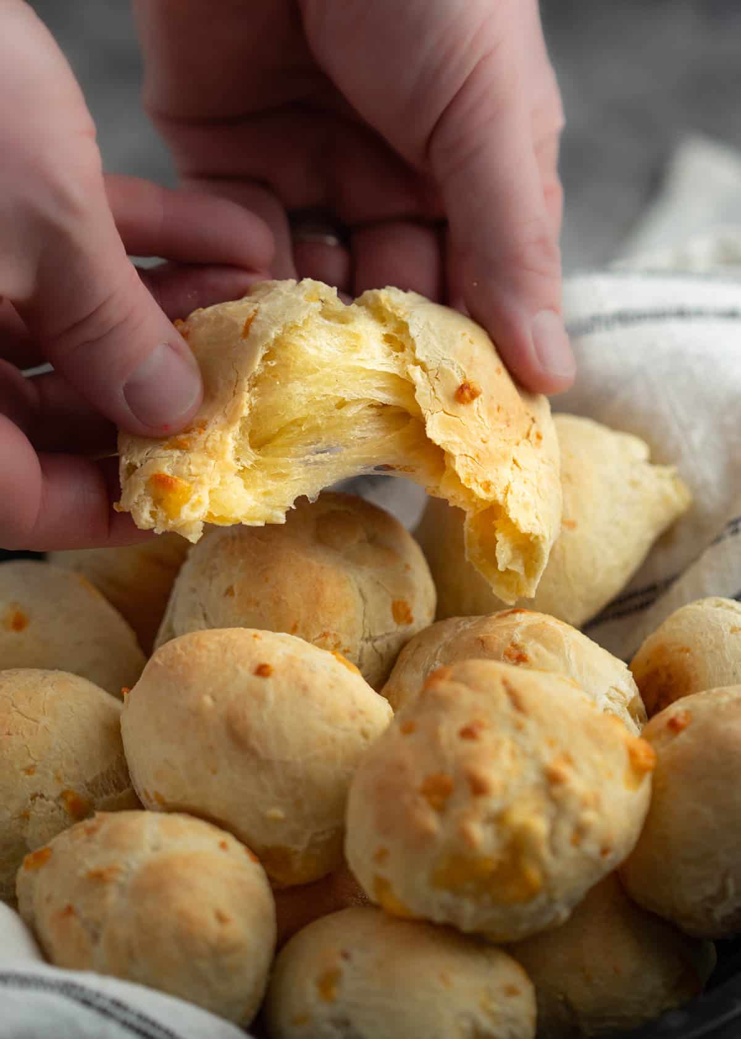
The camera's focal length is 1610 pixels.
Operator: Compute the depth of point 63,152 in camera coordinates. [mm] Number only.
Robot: 259
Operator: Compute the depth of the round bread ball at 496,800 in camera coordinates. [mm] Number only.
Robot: 223
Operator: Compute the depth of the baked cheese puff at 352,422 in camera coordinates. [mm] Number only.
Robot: 286
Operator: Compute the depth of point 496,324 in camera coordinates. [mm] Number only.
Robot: 315
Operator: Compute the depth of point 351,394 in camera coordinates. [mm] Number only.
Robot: 281
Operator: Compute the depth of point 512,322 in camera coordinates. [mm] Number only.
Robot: 313
